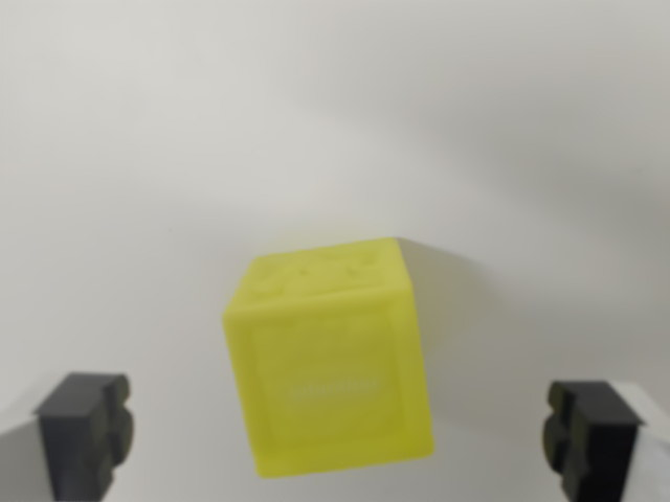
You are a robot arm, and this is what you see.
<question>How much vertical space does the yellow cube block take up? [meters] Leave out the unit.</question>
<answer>0.051</answer>
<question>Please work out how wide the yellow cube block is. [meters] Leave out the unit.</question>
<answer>0.053</answer>
